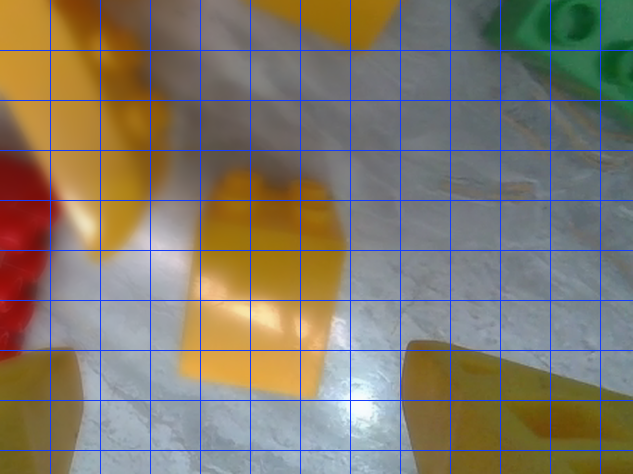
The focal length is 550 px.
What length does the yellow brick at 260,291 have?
4.6 cm
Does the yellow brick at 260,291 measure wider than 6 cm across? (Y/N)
N
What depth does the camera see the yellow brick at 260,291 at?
11.4 cm
